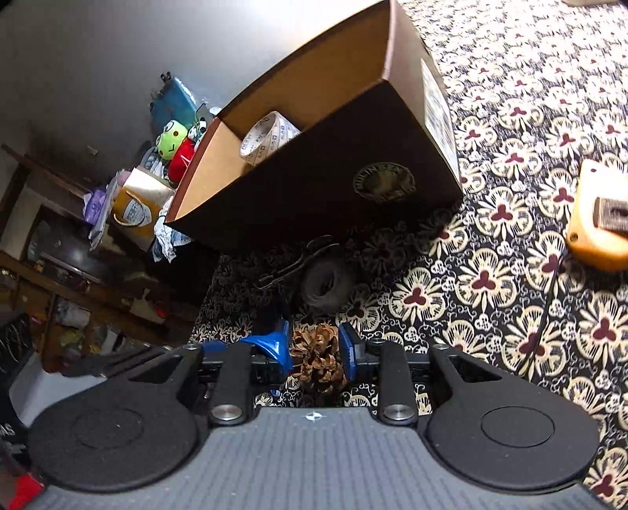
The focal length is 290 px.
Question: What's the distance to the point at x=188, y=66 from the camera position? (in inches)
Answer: Roughly 27.2 in

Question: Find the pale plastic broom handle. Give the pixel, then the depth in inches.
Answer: I'd need a view that shows the pale plastic broom handle, and this one doesn't.

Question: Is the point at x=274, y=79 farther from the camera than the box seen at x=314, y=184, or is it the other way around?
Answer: The point at x=274, y=79

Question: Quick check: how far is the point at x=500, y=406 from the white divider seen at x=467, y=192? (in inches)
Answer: This photo doesn't show any white divider.

